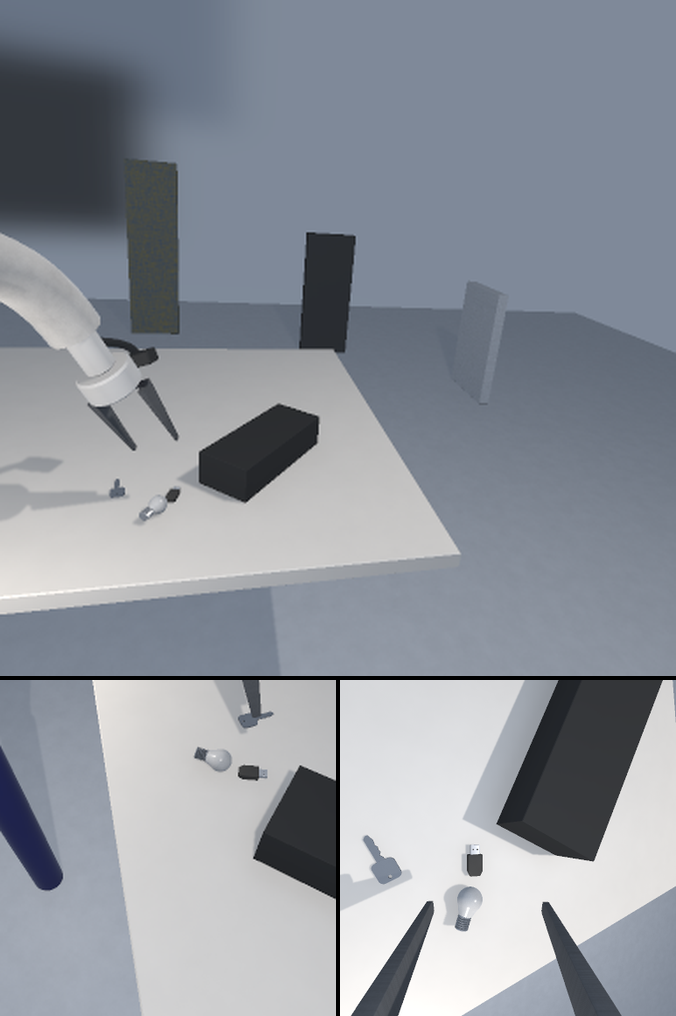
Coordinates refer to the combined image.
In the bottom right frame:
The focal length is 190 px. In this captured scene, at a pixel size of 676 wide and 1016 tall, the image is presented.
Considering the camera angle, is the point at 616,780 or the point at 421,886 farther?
the point at 616,780

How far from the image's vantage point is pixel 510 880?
263 millimetres

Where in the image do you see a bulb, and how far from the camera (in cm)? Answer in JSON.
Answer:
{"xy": [467, 907], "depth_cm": 20.7}

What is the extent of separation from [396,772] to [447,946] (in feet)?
0.707

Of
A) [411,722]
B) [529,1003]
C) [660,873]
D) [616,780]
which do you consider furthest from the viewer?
[529,1003]

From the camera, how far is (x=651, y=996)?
6.232 feet

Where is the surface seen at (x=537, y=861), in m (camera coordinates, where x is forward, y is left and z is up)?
(0.281, -0.041, -0.020)

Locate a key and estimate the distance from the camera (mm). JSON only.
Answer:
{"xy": [382, 863], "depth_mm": 187}

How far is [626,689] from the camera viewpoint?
0.776 feet

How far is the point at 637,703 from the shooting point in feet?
0.811

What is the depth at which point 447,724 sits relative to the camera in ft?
0.691

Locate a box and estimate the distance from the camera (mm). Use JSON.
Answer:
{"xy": [578, 764], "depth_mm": 212}

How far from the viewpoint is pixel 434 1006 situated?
227 mm

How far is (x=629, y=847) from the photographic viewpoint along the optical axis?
0.369 metres

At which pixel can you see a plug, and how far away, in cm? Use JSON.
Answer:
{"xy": [475, 861], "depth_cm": 22.7}

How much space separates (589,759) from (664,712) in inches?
12.09

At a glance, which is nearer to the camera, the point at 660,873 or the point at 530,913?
the point at 530,913

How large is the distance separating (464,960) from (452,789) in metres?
0.220

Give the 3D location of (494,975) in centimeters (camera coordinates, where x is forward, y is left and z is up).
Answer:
(26.2, 2.1, -18.0)

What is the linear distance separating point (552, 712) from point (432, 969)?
35.2cm

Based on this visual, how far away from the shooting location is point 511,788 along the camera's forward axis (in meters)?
0.251
